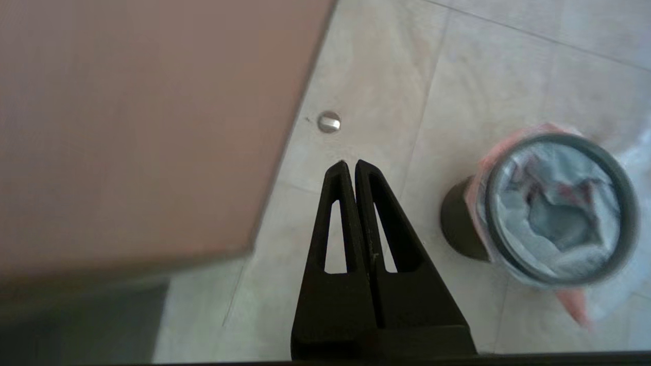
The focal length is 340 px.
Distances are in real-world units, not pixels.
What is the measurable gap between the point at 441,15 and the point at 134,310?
1108 millimetres

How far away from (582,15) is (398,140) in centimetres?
73.3

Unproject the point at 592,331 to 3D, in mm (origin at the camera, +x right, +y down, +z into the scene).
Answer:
(641, 357, 805)

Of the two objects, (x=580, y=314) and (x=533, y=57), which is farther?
(x=533, y=57)

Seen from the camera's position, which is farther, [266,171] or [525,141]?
[266,171]

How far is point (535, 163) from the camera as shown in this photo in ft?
2.025

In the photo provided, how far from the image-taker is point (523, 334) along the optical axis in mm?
791

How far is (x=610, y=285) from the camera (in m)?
0.631

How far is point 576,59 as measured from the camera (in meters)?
0.995

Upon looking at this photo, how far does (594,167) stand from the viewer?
590mm

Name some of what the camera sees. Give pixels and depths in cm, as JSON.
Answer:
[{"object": "bin", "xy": [562, 208], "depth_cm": 67.3}, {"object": "floor", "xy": [386, 90], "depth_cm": 91.2}]

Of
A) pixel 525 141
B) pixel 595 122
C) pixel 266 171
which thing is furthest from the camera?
pixel 595 122

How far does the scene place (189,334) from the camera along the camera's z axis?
0.746 m

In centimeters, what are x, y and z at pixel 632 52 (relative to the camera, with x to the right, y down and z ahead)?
(92.2, -39.2, 101.8)

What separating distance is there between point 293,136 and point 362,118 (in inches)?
7.41

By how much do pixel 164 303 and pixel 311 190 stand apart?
1.387ft

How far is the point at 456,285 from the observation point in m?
0.805

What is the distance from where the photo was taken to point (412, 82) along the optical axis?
92.5 centimetres
